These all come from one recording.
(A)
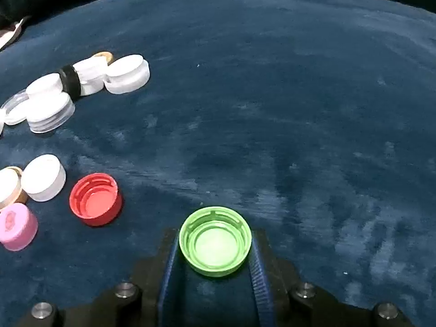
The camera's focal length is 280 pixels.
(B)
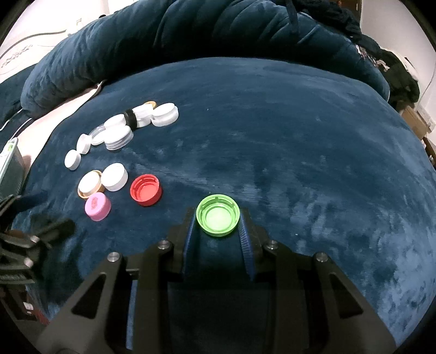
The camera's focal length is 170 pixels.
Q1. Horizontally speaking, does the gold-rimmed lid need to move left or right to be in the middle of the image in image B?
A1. right

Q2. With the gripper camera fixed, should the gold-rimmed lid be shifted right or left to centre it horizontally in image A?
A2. right

